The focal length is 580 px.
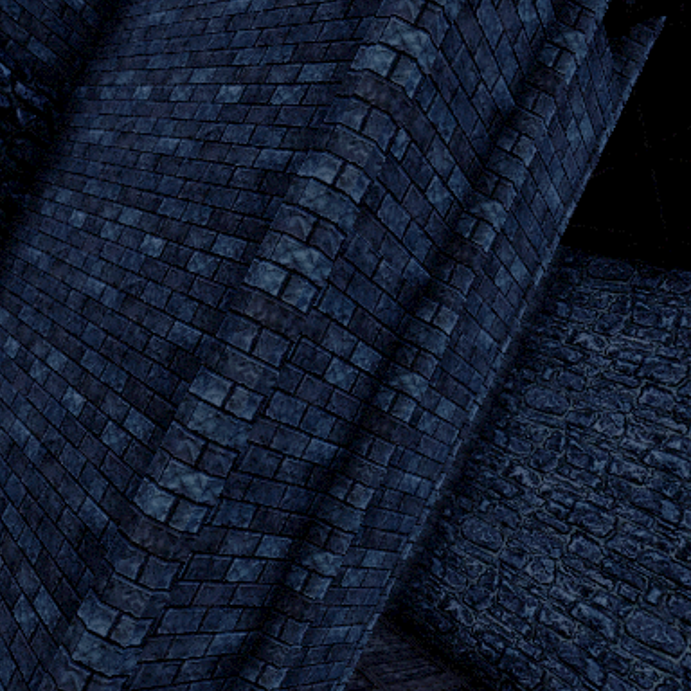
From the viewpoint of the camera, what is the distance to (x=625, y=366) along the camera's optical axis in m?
13.6

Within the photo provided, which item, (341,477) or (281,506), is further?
(341,477)

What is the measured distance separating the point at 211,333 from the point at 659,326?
12153 mm

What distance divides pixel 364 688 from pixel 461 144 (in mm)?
8790

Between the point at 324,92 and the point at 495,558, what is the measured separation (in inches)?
468

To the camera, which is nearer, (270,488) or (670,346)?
(270,488)

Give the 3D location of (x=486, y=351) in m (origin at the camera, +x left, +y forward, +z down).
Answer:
(-1.30, 5.72, 0.06)

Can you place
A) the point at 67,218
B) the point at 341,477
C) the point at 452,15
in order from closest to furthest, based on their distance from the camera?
the point at 452,15 → the point at 341,477 → the point at 67,218

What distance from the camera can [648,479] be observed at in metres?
12.6

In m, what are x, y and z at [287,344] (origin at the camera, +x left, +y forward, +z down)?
(0.38, 3.52, -0.01)

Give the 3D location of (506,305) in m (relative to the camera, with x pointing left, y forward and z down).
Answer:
(-1.48, 5.72, -0.39)

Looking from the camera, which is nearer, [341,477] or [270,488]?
[270,488]

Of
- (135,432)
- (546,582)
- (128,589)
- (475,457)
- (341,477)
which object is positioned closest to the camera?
(128,589)

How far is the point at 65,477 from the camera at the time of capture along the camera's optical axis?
14.4 ft

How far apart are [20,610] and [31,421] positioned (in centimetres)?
159

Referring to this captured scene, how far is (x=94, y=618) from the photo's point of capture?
322 cm

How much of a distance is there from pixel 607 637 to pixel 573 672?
0.97 meters

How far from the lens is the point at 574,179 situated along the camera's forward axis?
5.98 metres

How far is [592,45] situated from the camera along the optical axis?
5368 millimetres

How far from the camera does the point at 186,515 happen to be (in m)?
3.32

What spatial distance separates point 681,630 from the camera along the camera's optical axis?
11.6 m

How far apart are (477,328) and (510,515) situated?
949cm

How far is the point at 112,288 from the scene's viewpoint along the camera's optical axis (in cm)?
491
